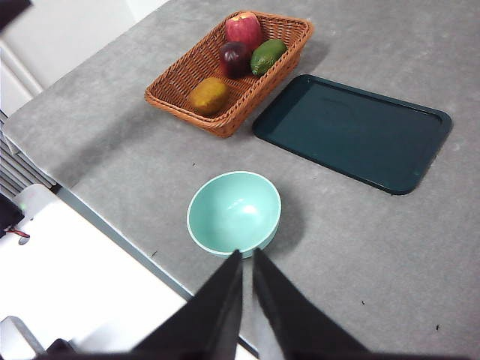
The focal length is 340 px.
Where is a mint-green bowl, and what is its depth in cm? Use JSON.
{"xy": [234, 210], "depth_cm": 46.3}
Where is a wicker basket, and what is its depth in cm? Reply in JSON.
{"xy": [167, 93], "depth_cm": 61.8}
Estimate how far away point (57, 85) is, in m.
0.783
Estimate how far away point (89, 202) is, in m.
0.546
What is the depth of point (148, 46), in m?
0.804
